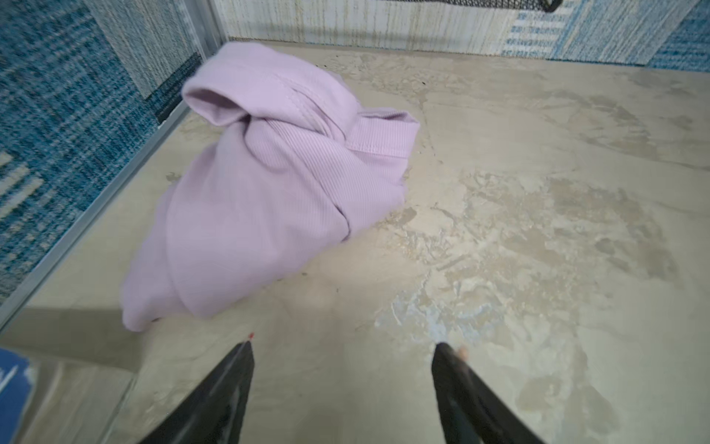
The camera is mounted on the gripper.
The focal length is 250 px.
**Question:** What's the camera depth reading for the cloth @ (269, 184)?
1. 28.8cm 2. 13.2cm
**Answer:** 2. 13.2cm

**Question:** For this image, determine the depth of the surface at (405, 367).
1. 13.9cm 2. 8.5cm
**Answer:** 1. 13.9cm

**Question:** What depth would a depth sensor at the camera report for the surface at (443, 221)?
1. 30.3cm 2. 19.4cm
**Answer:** 2. 19.4cm

